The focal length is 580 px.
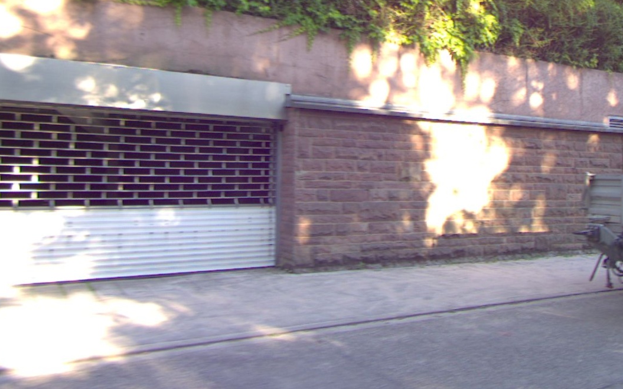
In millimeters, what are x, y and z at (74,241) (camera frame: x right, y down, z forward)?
(-2938, 554, 7359)

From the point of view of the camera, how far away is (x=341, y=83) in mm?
9214

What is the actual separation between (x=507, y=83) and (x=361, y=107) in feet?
12.6

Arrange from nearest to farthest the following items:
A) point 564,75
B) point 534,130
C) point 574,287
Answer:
1. point 574,287
2. point 534,130
3. point 564,75

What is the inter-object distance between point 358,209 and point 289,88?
2.08 meters

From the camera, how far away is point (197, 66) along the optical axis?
8.12 meters

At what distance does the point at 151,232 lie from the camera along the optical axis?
7.82 meters

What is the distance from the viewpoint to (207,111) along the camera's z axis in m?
8.09

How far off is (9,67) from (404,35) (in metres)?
6.00

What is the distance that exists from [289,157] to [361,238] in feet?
5.50

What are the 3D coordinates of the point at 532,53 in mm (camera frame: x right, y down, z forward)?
(4612, -2833, 11888)

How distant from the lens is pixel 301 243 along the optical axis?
833 centimetres

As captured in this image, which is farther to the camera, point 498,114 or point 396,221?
point 498,114

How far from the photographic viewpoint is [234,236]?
838cm

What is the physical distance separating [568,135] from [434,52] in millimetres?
3113

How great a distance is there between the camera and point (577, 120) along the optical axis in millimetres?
11754

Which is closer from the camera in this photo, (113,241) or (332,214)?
(113,241)

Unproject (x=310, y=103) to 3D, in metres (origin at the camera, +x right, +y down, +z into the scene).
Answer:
(-0.01, -1.25, 8.24)

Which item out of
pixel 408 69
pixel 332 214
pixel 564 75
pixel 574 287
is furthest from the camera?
pixel 564 75

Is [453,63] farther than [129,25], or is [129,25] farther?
[453,63]

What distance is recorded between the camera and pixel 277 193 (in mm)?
8547

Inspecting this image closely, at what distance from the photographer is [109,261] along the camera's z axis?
24.8 feet

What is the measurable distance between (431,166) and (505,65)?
9.71 feet
